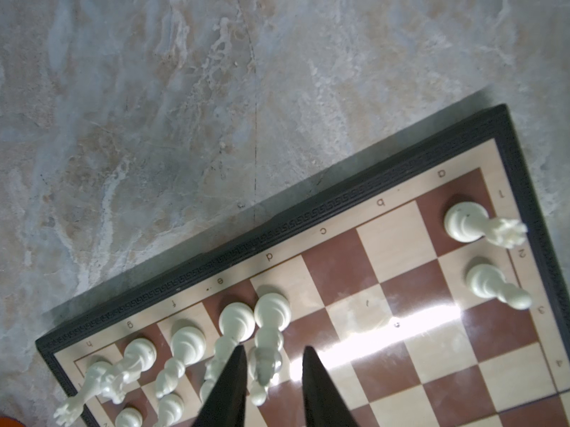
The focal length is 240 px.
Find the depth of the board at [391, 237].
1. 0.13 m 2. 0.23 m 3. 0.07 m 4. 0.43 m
1.
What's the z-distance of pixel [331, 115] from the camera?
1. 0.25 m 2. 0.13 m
2.
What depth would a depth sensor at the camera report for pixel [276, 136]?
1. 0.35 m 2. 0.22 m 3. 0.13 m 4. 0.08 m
3.
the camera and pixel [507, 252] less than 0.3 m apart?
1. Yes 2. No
1.
